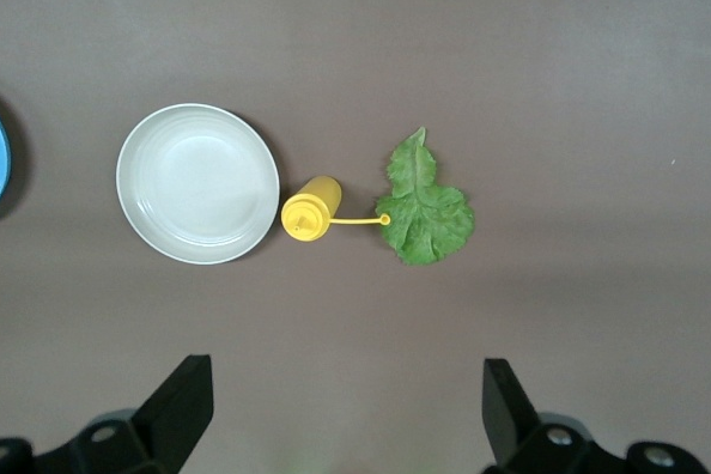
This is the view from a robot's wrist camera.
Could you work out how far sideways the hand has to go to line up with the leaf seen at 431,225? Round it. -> Right by 8 cm
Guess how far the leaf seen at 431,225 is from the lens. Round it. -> 58 cm
